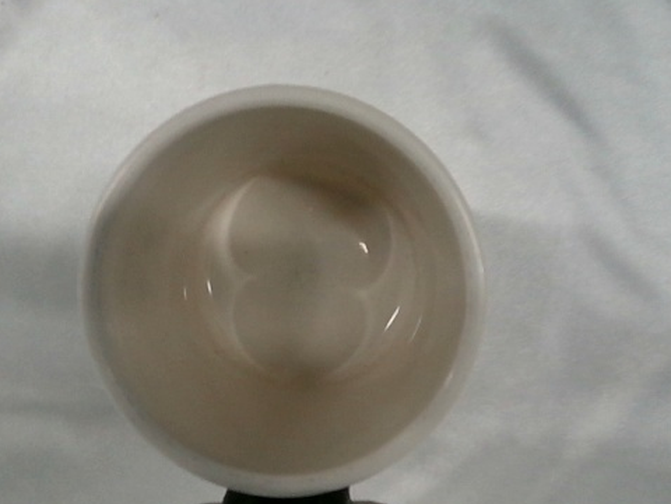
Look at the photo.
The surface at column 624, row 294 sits 25 centimetres from the camera.
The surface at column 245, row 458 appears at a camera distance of 13 centimetres.
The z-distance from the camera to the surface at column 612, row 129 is 25 centimetres.
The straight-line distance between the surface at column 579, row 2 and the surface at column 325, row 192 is 15 centimetres.
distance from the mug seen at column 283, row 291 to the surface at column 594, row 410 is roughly 16 centimetres
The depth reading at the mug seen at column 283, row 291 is 20 centimetres.
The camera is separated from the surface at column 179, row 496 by 27 centimetres.
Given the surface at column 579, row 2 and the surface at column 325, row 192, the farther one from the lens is the surface at column 579, row 2.
